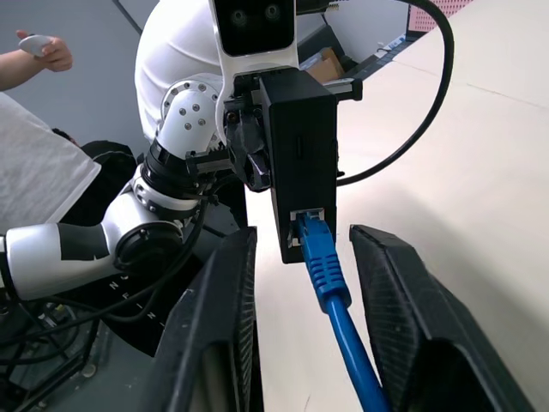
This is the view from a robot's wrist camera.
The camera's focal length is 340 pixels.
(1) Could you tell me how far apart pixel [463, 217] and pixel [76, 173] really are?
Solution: The Euclidean distance from pixel [463, 217] to pixel [76, 173] measures 914 millimeters.
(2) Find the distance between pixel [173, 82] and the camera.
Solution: The distance from the camera to pixel [173, 82] is 275 millimeters.
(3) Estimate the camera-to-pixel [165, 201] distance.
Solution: From where the picture was taken, pixel [165, 201] is about 288 millimeters away.
